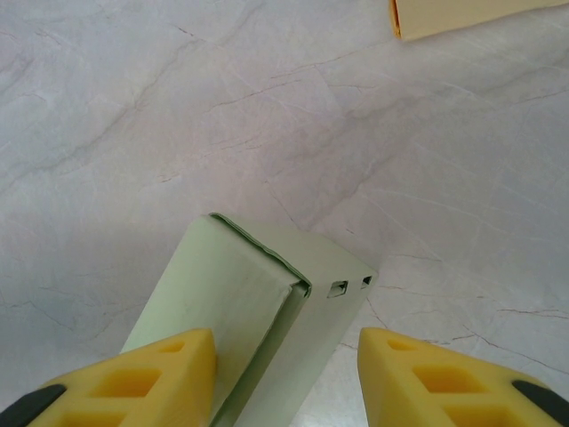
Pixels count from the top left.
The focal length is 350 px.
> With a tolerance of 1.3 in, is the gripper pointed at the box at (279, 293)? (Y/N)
Y
